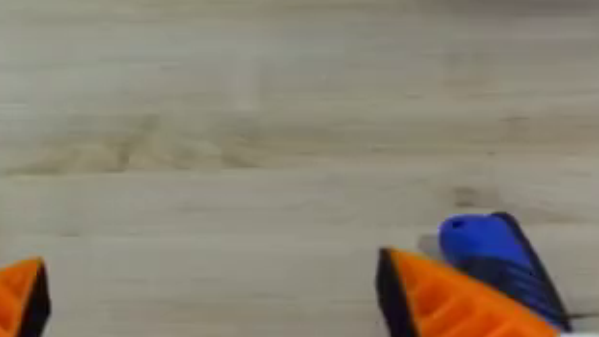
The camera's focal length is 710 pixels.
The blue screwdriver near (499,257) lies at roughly 15.3 in from the camera.
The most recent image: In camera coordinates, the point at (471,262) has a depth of 15.4 in.
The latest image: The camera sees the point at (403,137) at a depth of 18.5 in.
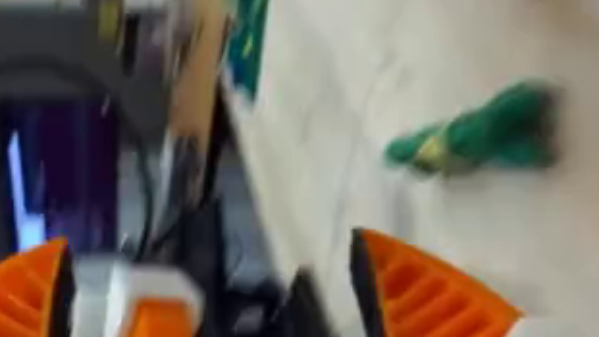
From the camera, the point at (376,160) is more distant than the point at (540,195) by 6.3 in.
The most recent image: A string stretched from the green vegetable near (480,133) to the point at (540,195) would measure 1.4 in.
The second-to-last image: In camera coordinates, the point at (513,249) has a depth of 15.4 in.
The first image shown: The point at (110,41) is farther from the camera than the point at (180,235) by 3.2 in.
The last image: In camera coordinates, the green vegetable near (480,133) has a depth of 11.8 in.
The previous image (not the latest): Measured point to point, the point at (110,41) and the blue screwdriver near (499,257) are 12.0 in apart.
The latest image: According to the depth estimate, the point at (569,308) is 11.2 in from the camera.
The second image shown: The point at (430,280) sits 7.3 in from the camera.
